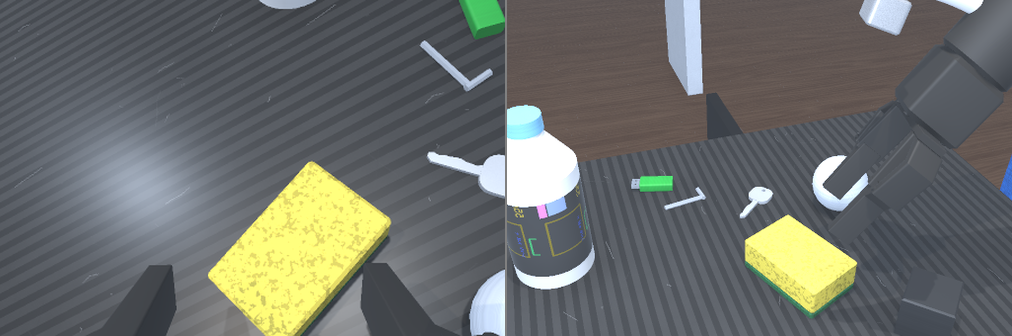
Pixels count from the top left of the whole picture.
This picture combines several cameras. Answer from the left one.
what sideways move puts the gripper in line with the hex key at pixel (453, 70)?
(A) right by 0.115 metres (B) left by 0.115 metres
A
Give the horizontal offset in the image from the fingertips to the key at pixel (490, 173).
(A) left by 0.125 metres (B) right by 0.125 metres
B
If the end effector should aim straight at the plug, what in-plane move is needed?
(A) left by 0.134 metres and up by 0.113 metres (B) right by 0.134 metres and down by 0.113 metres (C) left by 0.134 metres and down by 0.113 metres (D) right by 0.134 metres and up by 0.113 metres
D
